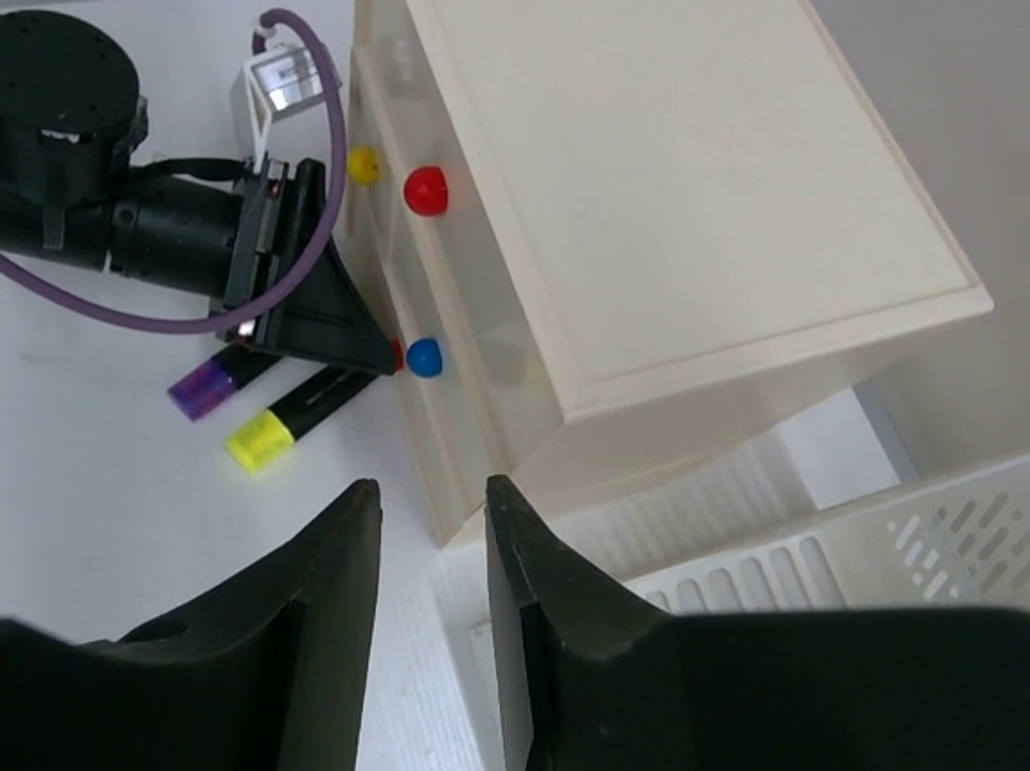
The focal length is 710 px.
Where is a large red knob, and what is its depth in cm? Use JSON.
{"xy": [425, 189], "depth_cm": 26.7}
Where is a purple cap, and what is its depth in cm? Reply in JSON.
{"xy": [205, 387], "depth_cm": 42.0}
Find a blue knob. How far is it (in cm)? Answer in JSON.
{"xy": [425, 356], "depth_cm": 32.9}
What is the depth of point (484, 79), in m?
0.244
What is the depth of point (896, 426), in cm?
51.3
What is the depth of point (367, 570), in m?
0.129
